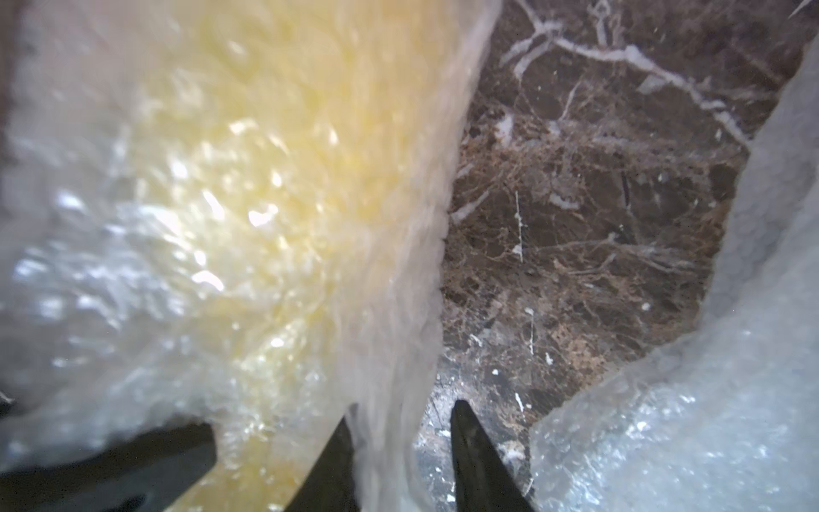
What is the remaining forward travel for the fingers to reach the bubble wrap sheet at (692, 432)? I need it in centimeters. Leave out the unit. 3.4
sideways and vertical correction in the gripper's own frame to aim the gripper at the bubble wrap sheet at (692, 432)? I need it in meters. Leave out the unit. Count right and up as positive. (0.148, -0.057)
